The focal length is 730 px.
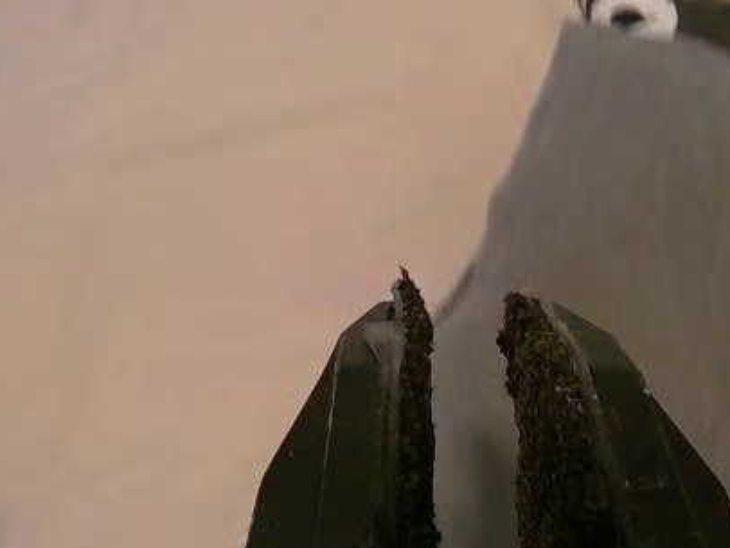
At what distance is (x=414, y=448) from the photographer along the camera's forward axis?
0.078 meters

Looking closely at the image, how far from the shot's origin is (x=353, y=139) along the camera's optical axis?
437 mm

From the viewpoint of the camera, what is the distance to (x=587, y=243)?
0.747ft

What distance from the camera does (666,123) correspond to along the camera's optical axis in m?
0.251

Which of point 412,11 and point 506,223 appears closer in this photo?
point 506,223

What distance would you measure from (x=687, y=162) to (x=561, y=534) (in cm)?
18.3

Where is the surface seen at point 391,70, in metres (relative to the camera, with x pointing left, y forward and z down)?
(-0.017, 0.471, -0.133)

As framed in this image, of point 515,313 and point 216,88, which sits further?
point 216,88

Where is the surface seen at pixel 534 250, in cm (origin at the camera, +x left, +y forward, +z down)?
(-5.7, 24.2, -0.8)

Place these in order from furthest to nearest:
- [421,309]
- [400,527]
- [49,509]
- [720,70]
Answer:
[49,509] → [720,70] → [421,309] → [400,527]

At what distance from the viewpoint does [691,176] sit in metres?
0.224

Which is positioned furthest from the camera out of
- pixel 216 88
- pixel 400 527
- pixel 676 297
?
pixel 216 88

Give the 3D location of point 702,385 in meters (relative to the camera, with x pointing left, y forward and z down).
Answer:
(-0.082, 0.176, 0.027)

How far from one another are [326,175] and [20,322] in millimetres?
181

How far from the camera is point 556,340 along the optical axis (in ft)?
0.303

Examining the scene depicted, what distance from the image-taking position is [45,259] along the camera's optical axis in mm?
415

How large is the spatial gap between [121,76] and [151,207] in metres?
0.140

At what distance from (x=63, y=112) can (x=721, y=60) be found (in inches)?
16.20

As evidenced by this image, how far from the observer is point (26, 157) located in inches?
18.69

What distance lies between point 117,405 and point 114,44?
0.309 metres

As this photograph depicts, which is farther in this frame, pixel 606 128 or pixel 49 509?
pixel 49 509

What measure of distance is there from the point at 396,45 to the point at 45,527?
0.347 meters

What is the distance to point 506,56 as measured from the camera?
1.506ft
